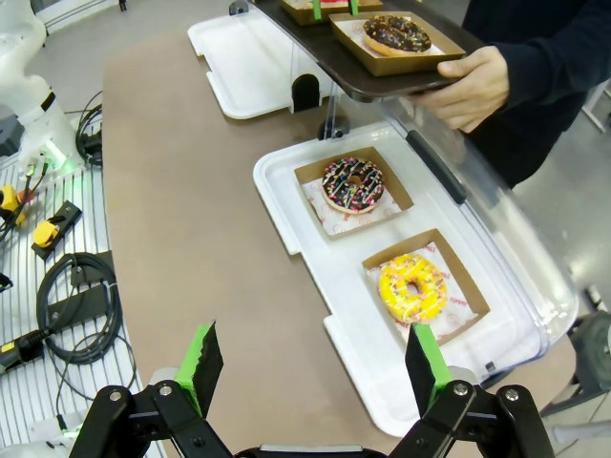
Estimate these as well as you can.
- Where along the depth axis is the slotted metal plate at <29, 382>, counting from the camera? Answer in a sentence.
- I'd say 0.491 metres.
- Verify: the surface at <256, 429> has smaller depth from the camera than the surface at <55, 16>.
- yes
- I want to know how far the surface at <274, 428> is from the camera. Tell me briefly.
- Somewhere near 0.374 metres.
- Estimate, in the real 3D scene, the distance from the surface at <256, 429> to the slotted metal plate at <29, 382>. Answer in a sentence.
- My estimate is 0.517 metres.
- Depth to the surface at <136, 49>, please. Tell me briefly.
- Maybe 0.784 metres.
- is the surface at <281, 348> closer than 0.69 metres to the camera
- yes
- Which of the surface at <467, 45> and the surface at <103, 122> is at the greater distance from the camera? Tell me briefly.
- The surface at <103, 122>.
